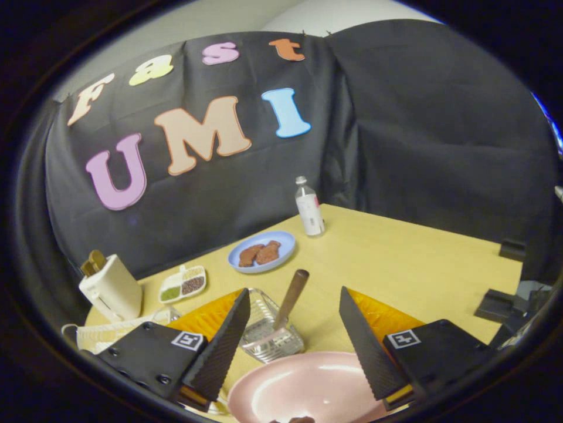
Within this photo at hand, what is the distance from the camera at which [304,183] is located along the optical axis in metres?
0.56

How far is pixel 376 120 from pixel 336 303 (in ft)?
3.40

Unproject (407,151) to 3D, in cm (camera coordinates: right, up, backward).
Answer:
(62.2, 35.8, -76.8)

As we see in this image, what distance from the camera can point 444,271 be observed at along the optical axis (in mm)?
247

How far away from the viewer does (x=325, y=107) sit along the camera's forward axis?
2.927 ft

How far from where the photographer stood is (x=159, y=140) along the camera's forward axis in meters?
0.65

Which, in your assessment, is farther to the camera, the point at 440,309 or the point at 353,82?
the point at 353,82

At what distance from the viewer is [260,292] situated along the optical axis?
9.65 inches

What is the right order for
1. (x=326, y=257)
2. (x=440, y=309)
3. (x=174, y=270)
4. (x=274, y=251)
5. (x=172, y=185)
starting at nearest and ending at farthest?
(x=440, y=309) → (x=326, y=257) → (x=274, y=251) → (x=174, y=270) → (x=172, y=185)

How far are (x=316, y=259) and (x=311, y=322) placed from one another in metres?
0.20

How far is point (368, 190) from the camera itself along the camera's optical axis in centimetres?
108.5

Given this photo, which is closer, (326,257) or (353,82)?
(326,257)

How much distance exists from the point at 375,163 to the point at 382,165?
4.9 cm

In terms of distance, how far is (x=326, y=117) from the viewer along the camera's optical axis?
0.90 m

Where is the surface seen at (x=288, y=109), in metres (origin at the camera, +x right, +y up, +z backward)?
(0.022, 0.603, -0.862)

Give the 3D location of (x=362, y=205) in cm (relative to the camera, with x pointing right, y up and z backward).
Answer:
(48.0, 4.6, -106.9)

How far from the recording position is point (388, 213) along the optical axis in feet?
3.35

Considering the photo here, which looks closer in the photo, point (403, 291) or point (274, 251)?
point (403, 291)

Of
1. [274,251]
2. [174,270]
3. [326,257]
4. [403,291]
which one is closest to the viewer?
[403,291]

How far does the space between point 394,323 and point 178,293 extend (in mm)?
513

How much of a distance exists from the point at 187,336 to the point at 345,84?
4.408 feet

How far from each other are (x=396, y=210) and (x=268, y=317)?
1001mm

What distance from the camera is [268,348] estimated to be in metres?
0.18
